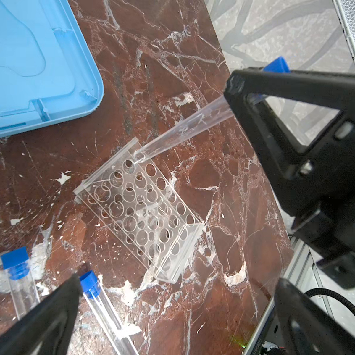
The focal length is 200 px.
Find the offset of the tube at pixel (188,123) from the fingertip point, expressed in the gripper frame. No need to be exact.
right: 12 mm, up: 53 mm, forward: 96 mm
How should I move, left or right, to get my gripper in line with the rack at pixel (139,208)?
left
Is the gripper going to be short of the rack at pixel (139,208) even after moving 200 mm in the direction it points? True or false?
false
